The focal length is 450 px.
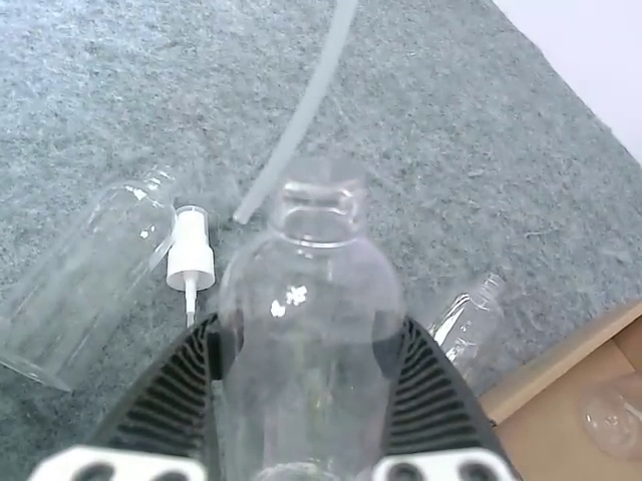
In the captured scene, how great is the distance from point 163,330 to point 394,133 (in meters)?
0.21

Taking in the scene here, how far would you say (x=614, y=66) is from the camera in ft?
1.29

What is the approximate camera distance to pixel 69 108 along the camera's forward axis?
0.848 feet

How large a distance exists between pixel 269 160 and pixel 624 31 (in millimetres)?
327

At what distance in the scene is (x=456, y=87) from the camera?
14.70 inches

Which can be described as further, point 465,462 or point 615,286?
point 615,286

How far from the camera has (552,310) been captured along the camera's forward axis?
0.30 meters

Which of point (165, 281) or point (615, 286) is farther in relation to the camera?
point (615, 286)

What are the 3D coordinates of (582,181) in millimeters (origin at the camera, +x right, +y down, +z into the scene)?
(204, -49, 369)

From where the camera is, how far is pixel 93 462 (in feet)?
0.23

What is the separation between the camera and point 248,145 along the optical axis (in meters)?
0.28

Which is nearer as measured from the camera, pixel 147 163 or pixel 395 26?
pixel 147 163

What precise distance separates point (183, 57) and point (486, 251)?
0.24m

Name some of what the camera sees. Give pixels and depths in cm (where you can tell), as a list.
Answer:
- uncapped bottle (89, 270): 22.1 cm
- clear bottle (306, 291)

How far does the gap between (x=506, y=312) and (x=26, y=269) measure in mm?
265

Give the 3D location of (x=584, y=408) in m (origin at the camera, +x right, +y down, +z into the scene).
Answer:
(0.151, 0.099, 0.270)

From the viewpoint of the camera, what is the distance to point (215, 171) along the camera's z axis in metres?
0.27

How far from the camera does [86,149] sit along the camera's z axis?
250mm
